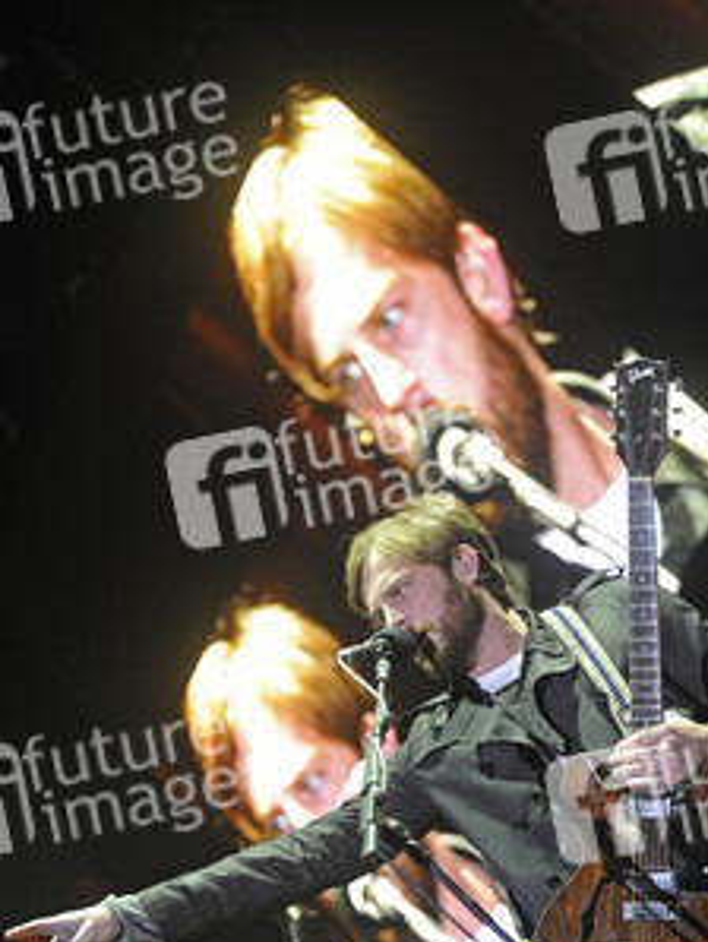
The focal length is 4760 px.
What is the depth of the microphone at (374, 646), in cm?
685.0
